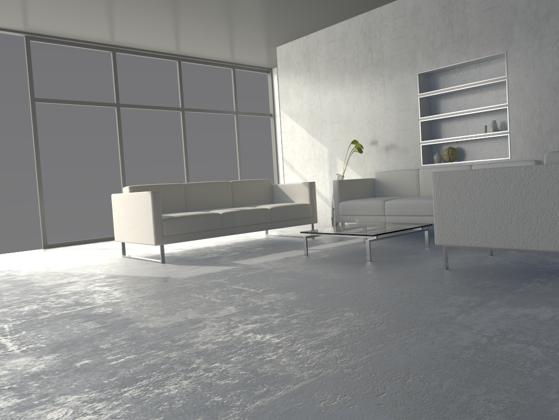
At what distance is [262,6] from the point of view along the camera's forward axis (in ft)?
17.1

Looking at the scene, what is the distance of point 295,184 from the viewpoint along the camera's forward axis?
5201 mm

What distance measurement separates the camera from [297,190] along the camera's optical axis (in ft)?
17.0

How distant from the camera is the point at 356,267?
322cm

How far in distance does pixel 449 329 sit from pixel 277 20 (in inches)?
187

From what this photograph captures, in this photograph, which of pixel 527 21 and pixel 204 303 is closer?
pixel 204 303

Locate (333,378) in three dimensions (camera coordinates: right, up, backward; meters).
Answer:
(0.16, -0.49, -1.42)

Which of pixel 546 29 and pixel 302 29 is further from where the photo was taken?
pixel 302 29

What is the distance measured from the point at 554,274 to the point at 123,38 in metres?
5.38

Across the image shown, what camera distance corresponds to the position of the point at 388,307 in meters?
2.16

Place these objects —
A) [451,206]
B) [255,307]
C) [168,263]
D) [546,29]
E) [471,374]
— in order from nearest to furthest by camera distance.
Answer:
1. [471,374]
2. [255,307]
3. [451,206]
4. [168,263]
5. [546,29]

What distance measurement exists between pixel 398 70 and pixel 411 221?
6.21 ft

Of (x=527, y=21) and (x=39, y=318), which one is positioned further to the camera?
(x=527, y=21)

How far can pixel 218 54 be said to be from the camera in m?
6.97

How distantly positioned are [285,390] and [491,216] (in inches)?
69.9

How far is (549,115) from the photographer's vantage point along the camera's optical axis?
4.22 meters

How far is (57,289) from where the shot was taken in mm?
3106

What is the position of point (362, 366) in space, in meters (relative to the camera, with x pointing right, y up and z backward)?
(0.26, -0.48, -1.49)

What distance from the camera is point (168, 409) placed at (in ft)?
4.19

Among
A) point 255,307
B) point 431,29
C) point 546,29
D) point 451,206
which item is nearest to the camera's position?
point 255,307

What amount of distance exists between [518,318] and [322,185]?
4506 millimetres

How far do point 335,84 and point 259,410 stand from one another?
5261mm

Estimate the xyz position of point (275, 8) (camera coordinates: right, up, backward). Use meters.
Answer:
(-0.04, 2.20, -5.28)
